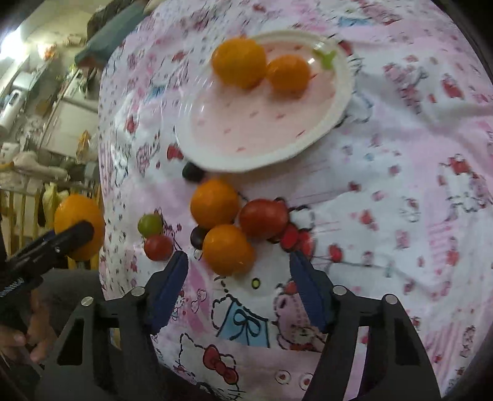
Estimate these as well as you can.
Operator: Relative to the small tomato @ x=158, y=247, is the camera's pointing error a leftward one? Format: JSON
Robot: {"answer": "no"}
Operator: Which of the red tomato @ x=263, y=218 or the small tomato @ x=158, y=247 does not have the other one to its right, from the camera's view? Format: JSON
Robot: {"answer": "the red tomato"}
